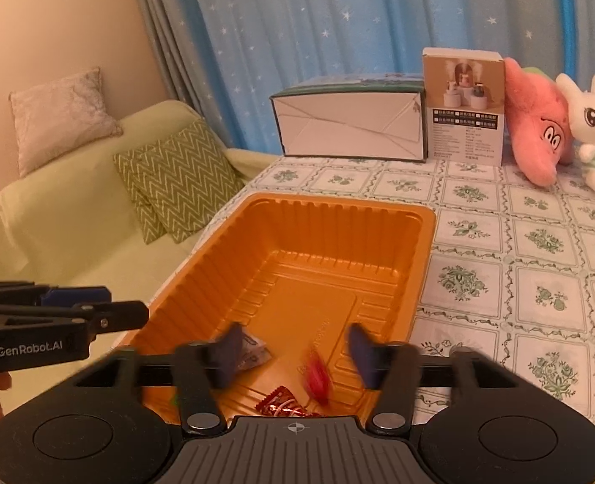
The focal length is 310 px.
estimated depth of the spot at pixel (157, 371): 79 millimeters
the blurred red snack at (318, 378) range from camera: 225 millimeters
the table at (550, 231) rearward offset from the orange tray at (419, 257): 59 millimeters
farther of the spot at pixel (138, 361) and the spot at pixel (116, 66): the spot at pixel (116, 66)
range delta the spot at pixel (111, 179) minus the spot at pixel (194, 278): 746 millimeters
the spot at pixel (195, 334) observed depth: 286 millimeters
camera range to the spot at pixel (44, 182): 861 millimeters
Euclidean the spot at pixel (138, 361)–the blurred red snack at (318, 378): 175 millimeters
